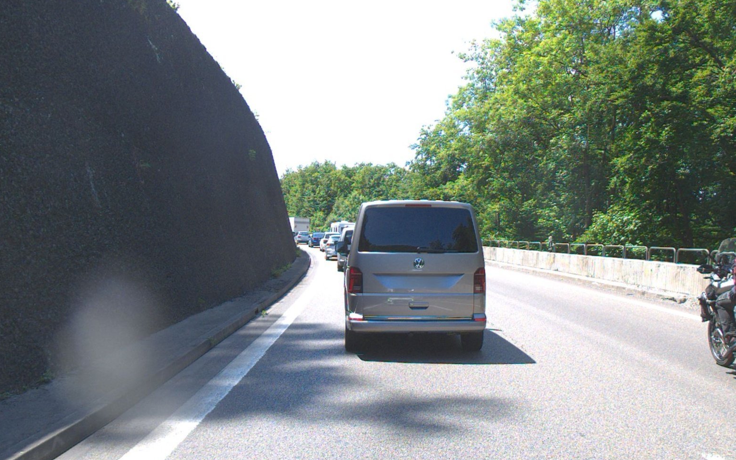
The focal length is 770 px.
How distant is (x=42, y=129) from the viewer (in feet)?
28.8

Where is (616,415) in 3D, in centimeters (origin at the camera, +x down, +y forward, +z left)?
(155, 661, -217)

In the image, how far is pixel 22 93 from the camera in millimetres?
8441

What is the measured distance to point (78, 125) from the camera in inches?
393

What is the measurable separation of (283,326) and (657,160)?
20902mm

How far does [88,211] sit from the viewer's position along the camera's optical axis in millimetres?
9512

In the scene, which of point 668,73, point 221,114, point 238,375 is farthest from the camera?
point 668,73

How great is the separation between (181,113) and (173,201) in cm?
342

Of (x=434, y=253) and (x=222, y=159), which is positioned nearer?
(x=434, y=253)

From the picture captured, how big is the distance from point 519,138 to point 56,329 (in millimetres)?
46713

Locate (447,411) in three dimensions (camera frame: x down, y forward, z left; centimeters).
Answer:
(155, 680, -71)

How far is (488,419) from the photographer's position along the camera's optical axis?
651 centimetres

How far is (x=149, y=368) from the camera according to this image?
833 cm

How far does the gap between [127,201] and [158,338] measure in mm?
2000

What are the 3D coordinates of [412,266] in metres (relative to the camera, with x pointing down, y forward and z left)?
(0.43, 9.35, -0.55)

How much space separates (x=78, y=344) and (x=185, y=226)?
19.9ft

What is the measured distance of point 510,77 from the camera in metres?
50.7

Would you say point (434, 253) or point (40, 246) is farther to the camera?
point (434, 253)

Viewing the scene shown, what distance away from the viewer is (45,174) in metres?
8.46

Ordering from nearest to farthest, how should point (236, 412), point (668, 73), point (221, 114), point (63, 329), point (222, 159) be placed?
point (236, 412) < point (63, 329) < point (222, 159) < point (221, 114) < point (668, 73)

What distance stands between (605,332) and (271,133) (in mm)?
34232

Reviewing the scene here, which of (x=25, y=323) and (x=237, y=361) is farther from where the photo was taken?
(x=237, y=361)

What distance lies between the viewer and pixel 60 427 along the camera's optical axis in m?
5.80
